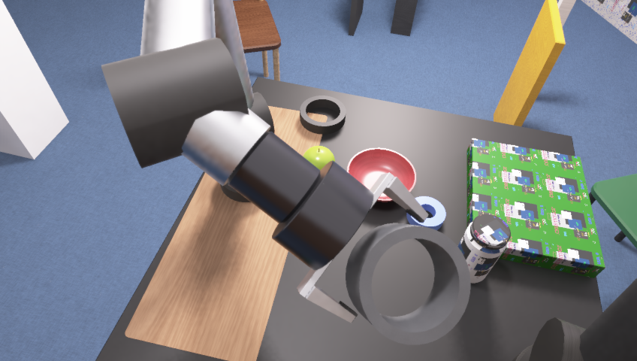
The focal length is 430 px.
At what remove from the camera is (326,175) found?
33.4cm

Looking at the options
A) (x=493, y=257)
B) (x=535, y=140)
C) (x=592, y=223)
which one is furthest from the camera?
(x=535, y=140)

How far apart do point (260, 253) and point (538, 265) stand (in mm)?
479

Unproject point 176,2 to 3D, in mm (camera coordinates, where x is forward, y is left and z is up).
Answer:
(371, 122, 153)

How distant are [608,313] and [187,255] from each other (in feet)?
1.97

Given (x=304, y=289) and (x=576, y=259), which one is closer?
(x=304, y=289)

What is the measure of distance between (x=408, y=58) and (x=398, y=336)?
8.287 ft

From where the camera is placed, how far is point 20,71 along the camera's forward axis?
1860 mm

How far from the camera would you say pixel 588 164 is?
7.014 ft

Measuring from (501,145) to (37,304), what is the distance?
5.450ft

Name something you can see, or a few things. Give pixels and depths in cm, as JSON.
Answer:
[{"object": "box", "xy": [535, 205], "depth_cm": 78.2}, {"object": "jar", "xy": [484, 244], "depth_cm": 63.4}]

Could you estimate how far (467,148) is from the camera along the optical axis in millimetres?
922

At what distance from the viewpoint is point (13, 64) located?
1.82 m

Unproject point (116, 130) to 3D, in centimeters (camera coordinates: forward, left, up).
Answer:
(218.2, 101.9, 25.2)

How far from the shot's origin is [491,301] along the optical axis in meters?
0.70

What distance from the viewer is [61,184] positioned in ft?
6.40

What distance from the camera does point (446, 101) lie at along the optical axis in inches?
95.04

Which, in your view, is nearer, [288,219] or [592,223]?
[288,219]
